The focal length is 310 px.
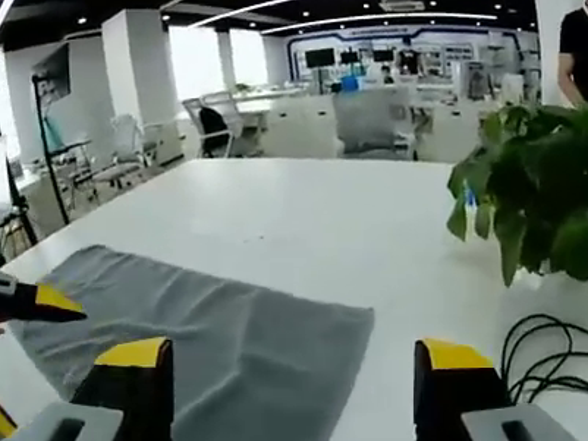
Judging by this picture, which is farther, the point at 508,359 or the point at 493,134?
the point at 493,134

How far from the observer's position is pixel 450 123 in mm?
2261

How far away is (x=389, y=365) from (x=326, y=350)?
8.3cm

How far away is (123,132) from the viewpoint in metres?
3.119

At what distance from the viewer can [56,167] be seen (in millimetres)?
1975

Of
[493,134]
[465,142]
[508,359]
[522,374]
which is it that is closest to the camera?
[522,374]

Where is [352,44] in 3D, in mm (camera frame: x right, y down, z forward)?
(1213, -3543, 5475)

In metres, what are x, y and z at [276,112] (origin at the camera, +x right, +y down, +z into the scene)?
(-0.169, -1.066, 2.915)

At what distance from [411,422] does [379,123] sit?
7.741 ft

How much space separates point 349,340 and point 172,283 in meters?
0.333

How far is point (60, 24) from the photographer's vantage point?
9.759 ft

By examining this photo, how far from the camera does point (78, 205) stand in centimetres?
288.9

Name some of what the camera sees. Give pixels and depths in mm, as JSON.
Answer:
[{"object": "desk", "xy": [357, 230], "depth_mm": 638}, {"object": "white table", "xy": [285, 230], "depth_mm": 677}]

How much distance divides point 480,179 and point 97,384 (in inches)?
19.94

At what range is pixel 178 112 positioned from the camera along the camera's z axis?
15.454 ft

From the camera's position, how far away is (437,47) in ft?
16.531

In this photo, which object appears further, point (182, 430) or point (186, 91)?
point (186, 91)

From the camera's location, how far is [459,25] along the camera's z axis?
470.6cm
